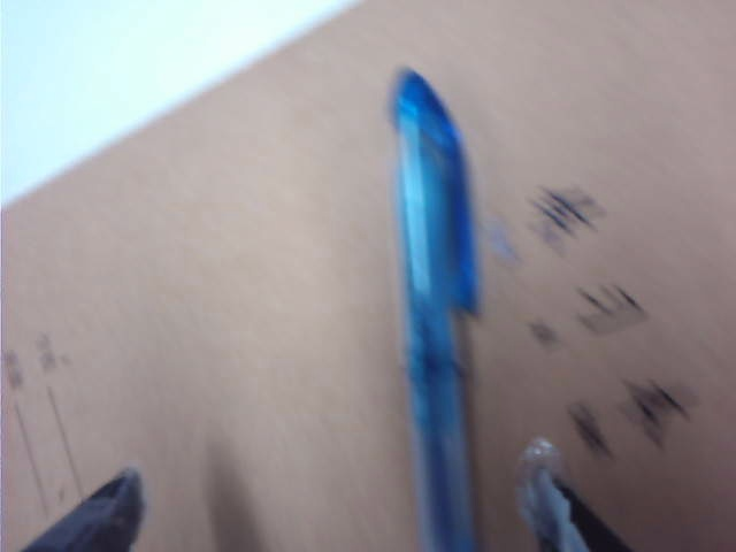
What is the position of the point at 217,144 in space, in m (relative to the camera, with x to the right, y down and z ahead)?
(-0.041, -0.034, 0.139)

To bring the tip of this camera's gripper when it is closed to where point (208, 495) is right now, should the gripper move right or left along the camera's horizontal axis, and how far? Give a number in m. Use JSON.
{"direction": "left", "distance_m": 0.032}

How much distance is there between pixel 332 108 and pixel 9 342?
113 mm

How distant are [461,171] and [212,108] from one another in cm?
7.1

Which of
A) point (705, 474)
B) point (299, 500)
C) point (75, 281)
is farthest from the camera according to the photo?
point (75, 281)

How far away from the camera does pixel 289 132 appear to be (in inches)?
5.25

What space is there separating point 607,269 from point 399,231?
4.6 centimetres

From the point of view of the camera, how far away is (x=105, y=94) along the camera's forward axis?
0.504 ft

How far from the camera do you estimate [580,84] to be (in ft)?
0.379

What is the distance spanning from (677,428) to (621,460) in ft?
0.042

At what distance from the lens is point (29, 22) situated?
16.6 cm

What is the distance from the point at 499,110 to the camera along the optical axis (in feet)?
0.393

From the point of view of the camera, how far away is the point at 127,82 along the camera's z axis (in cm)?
15.2

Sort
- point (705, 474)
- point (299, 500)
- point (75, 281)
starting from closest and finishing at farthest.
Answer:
point (705, 474) → point (299, 500) → point (75, 281)

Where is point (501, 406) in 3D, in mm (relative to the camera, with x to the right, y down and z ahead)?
(28, 29, 113)

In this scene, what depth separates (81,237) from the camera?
0.147 m

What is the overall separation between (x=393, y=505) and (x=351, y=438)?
0.017 meters

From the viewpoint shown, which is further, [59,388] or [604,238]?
[59,388]

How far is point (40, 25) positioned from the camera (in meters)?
0.164

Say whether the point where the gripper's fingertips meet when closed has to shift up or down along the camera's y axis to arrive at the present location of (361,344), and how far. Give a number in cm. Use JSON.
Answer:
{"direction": "up", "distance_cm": 2.1}

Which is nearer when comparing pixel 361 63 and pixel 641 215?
pixel 641 215

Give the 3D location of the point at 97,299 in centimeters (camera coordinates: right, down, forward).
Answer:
(-7.5, 0.7, 14.3)

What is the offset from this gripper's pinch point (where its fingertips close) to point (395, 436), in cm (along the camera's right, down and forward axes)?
(1.4, 0.0, 2.3)

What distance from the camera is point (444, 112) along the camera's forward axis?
0.119 m

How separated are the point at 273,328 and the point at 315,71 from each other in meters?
0.066

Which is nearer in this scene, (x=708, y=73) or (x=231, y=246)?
(x=708, y=73)

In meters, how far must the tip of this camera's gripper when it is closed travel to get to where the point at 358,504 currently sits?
0.029
